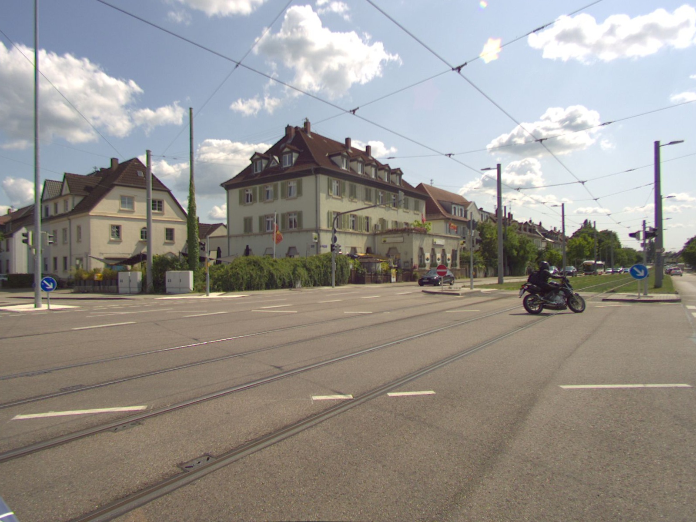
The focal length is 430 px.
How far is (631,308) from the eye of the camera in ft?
41.9

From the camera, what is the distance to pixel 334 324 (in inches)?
405

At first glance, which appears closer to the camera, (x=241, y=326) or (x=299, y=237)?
(x=241, y=326)

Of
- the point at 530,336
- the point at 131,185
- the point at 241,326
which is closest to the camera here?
the point at 530,336

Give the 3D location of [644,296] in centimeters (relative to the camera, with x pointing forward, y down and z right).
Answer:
(1755, 134, 1130)

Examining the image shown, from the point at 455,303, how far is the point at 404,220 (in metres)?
38.1

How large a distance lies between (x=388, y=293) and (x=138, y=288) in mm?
18713

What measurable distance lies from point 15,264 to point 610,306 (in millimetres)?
70312

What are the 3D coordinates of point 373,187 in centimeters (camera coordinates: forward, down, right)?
(4675, -768, 263)

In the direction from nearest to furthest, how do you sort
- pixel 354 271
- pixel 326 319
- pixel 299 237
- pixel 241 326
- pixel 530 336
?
pixel 530 336 < pixel 241 326 < pixel 326 319 < pixel 354 271 < pixel 299 237

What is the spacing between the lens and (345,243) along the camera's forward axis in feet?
139

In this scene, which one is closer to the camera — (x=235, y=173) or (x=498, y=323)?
(x=498, y=323)

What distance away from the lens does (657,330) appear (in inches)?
347

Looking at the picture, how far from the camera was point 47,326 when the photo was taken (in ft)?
30.9

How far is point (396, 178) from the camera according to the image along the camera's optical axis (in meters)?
53.0

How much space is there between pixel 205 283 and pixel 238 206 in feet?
62.1

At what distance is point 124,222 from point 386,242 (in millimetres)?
26976

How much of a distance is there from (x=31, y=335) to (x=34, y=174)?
1240 centimetres

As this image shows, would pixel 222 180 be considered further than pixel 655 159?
Yes

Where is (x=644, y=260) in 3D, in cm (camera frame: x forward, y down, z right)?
(1783, 0, 1149)

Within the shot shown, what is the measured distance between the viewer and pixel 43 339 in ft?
26.3

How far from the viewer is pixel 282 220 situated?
136 feet

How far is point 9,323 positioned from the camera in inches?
412
